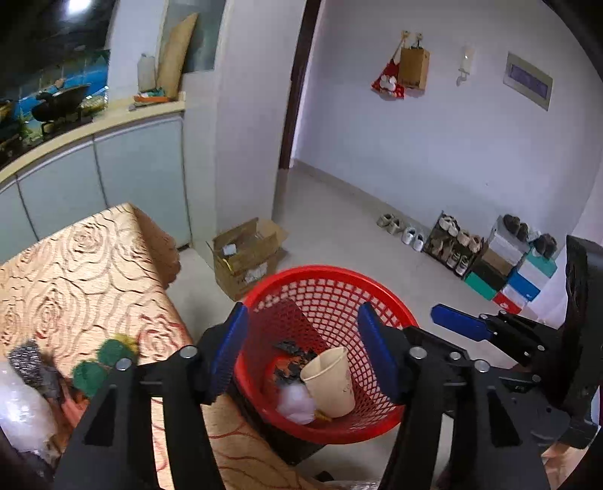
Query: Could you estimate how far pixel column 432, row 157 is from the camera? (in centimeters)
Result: 140.1 cm
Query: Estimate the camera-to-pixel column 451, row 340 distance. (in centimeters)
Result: 97.3 cm
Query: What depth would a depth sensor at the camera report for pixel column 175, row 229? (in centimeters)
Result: 103.9 cm
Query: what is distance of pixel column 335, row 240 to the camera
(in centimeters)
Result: 146.9 cm
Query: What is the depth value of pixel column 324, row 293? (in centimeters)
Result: 30.4 cm
